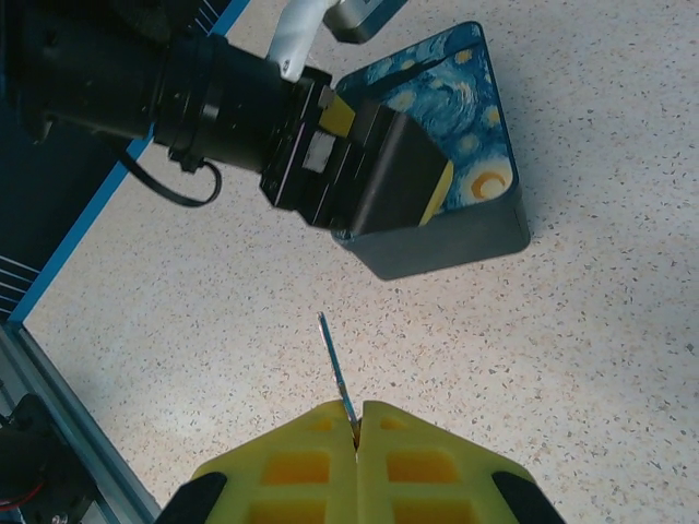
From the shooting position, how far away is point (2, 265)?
643mm

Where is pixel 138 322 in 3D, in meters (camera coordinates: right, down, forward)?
(-0.244, 0.064, 0.487)

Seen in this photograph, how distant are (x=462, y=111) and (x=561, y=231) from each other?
11.1 cm

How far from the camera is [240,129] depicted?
0.198 metres

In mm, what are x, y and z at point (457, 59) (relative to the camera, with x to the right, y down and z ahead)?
(79, -154, 317)

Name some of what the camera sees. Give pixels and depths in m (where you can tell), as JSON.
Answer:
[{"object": "key", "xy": [334, 366]}, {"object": "padlock", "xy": [464, 104], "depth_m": 0.296}]

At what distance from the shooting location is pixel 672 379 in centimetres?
23.8

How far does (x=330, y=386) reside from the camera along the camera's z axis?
0.337 m

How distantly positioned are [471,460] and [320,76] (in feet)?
0.653

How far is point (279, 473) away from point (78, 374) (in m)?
0.532

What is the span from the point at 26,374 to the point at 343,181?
57.5cm

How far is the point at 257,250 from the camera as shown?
0.445m

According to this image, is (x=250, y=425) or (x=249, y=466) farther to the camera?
(x=250, y=425)

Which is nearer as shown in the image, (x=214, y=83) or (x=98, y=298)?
(x=214, y=83)

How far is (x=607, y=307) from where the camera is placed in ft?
0.882

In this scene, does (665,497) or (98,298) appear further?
(98,298)

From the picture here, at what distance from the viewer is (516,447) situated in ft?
0.851

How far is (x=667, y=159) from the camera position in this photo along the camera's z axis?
29.0 centimetres
